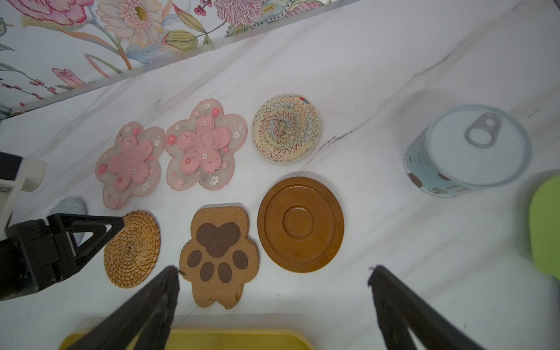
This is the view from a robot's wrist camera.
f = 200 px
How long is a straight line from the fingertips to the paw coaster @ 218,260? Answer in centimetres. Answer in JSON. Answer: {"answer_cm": 19.8}
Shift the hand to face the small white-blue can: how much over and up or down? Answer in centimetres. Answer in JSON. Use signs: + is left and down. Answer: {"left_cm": -17.8, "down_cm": -1.7}
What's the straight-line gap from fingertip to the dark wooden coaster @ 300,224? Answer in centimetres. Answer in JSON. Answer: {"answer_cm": 16.0}
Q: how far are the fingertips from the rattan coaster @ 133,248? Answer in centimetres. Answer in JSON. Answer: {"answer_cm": 31.3}
